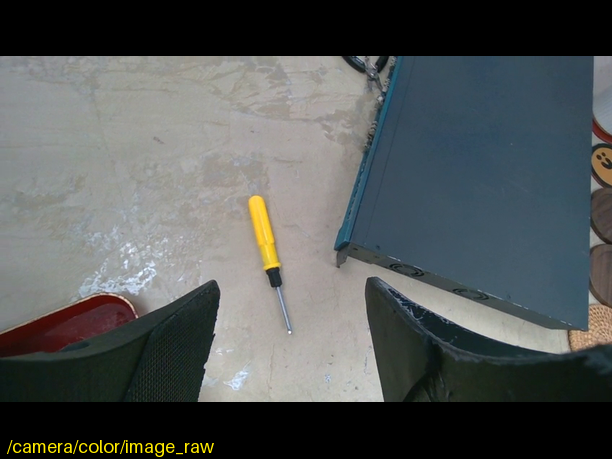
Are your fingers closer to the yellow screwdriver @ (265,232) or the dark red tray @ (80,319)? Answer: The yellow screwdriver
